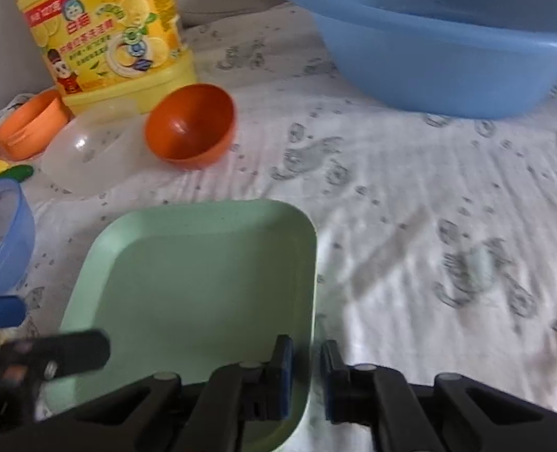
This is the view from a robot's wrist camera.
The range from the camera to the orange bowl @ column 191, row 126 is 276 mm.
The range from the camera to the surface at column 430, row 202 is 209 mm.
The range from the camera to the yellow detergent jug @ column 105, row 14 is 271 mm.
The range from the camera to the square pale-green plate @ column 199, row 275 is 190 mm.
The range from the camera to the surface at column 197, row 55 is 371 mm.
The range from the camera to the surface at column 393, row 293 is 178 mm.
